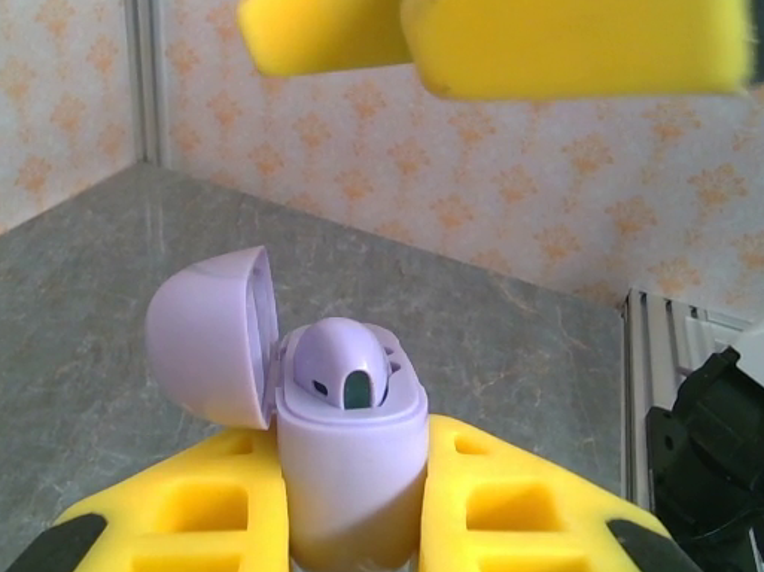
Along the camera's viewing axis, the lilac earbud seen at (341,367) is 7.2 cm out.
A gripper closing on the lilac earbud seen at (341,367) needs an opening of about 1.2 cm.
